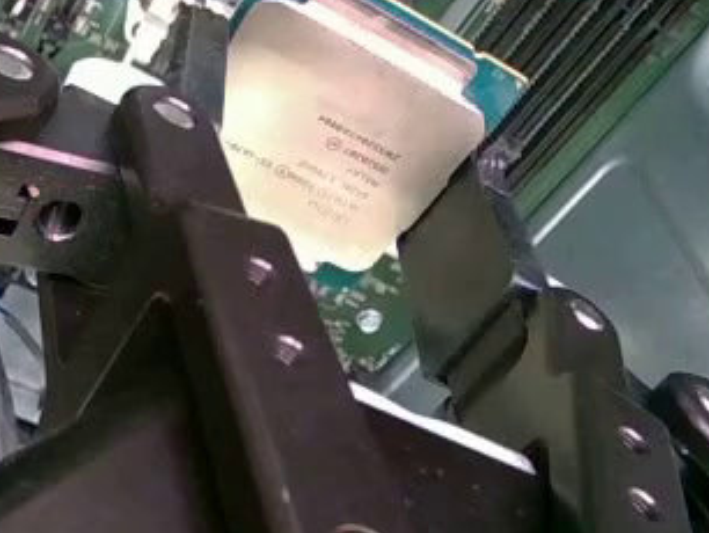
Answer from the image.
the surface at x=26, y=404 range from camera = 0.316 m
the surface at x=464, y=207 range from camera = 0.148 m
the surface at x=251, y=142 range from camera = 0.146 m
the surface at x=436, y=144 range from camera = 0.149 m
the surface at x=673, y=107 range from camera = 0.233 m
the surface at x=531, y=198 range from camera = 0.258 m
